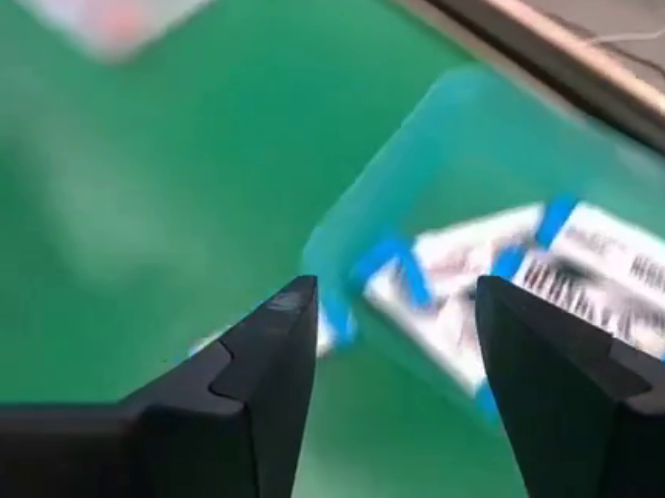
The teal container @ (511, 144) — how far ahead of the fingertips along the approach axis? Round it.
0.16 m

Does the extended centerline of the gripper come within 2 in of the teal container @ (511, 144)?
no

